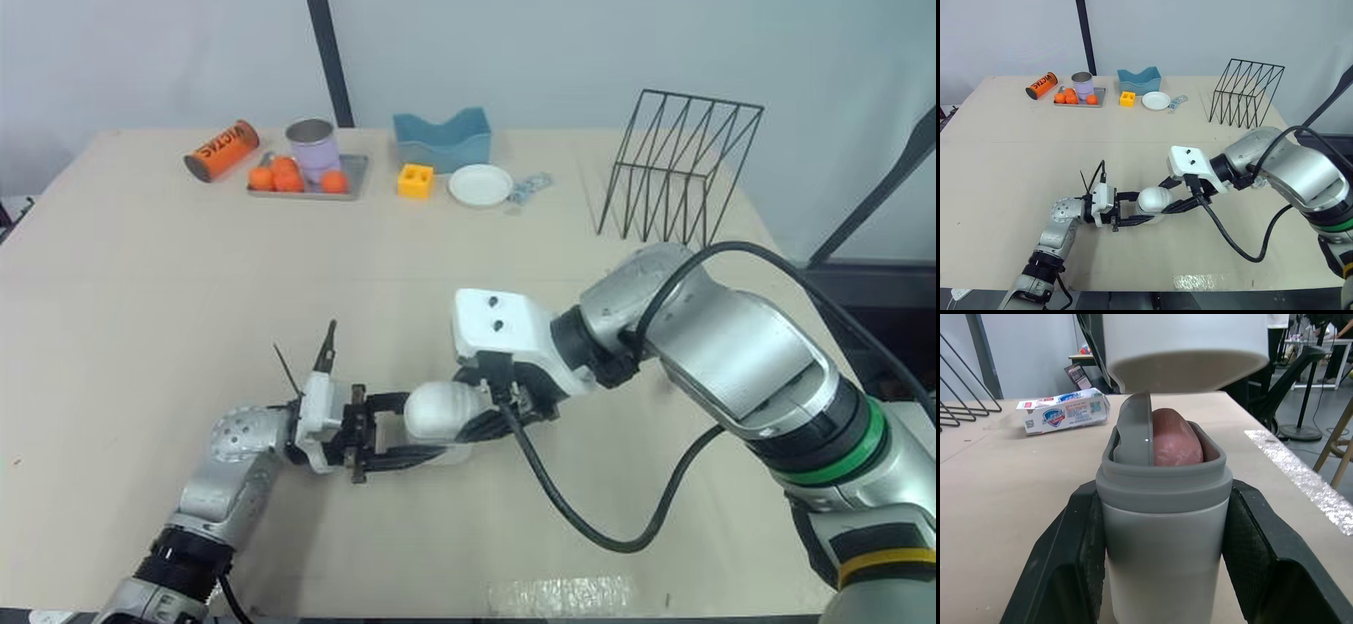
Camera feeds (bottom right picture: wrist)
1. In the real world, how long is the empty soap pack at pixel (1065, 409) in mm?
approx. 115 mm
2. What's the z-distance of the empty soap pack at pixel (1065, 409) from the camera in mm?
approx. 343 mm
3. Estimate depth: the pink soap bar at pixel (1176, 436). Answer in mm.
approx. 75 mm
